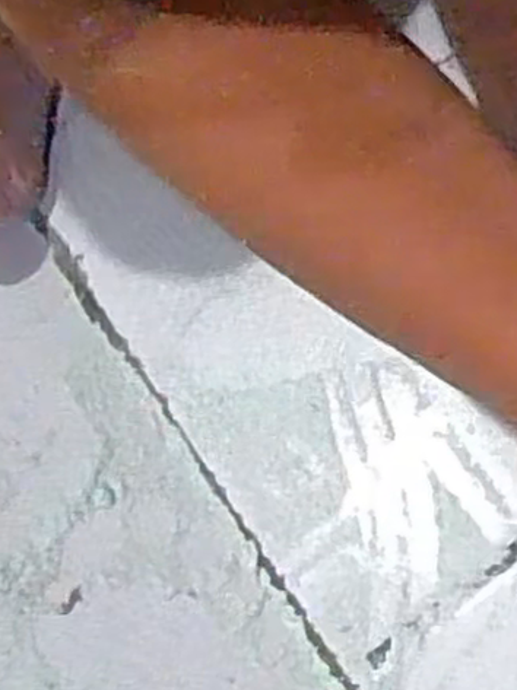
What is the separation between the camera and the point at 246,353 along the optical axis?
43.1 centimetres

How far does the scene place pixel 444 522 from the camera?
14.71 inches

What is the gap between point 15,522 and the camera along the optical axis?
422 mm

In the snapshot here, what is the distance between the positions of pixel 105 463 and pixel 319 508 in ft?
0.318

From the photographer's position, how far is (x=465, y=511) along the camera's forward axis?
0.372 metres

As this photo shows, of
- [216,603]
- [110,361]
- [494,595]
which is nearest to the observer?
[494,595]

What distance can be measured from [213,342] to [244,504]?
0.238ft

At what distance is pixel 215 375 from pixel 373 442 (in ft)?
0.257

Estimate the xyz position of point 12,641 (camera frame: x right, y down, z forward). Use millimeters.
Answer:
(-95, 115, 394)

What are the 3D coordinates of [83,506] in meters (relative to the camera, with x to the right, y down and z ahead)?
(-0.072, 0.068, 0.424)

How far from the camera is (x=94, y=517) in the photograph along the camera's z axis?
422 mm

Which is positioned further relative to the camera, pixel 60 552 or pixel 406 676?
pixel 60 552

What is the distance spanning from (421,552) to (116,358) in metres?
0.167

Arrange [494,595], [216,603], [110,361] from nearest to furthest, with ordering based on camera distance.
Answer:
[494,595], [216,603], [110,361]

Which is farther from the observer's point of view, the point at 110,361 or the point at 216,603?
the point at 110,361

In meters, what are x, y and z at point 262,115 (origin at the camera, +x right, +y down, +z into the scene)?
(0.001, -0.069, 0.311)

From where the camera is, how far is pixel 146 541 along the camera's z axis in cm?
41.5

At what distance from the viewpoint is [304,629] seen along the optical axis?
0.387 m

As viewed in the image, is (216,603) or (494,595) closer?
(494,595)

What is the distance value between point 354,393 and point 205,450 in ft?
0.226

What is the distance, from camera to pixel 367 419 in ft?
1.308

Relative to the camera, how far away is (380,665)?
14.43 inches

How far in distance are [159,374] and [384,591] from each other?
14.0cm
